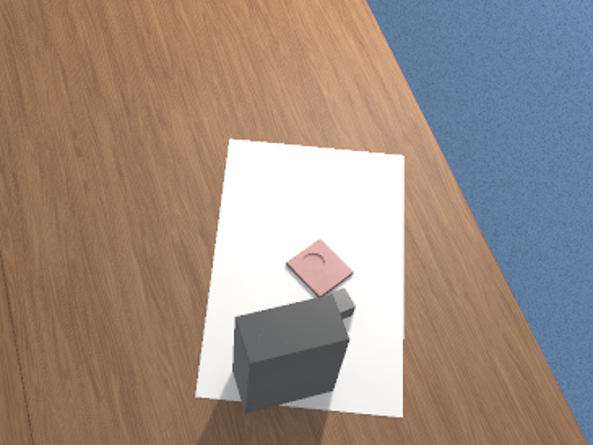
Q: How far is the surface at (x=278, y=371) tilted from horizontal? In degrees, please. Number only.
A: 90
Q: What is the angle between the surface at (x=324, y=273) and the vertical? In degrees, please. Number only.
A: 85
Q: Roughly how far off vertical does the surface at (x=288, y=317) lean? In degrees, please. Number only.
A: 90
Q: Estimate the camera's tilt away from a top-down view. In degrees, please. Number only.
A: 34
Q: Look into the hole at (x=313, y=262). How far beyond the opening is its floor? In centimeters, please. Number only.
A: 0.3
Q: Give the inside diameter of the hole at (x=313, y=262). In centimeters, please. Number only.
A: 3.6
